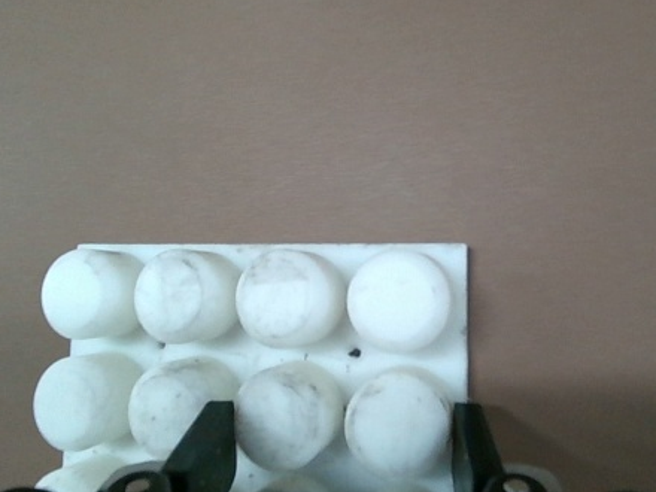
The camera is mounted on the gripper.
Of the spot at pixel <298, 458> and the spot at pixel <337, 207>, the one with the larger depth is the spot at pixel <337, 207>.
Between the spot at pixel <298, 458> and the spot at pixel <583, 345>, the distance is 0.081 metres.
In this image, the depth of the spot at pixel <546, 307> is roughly 0.154 metres.
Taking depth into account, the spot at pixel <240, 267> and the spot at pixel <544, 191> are 0.089 metres apart.
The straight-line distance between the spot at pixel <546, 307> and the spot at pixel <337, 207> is 0.068 metres.
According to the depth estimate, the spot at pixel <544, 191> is 0.157 metres from the camera.
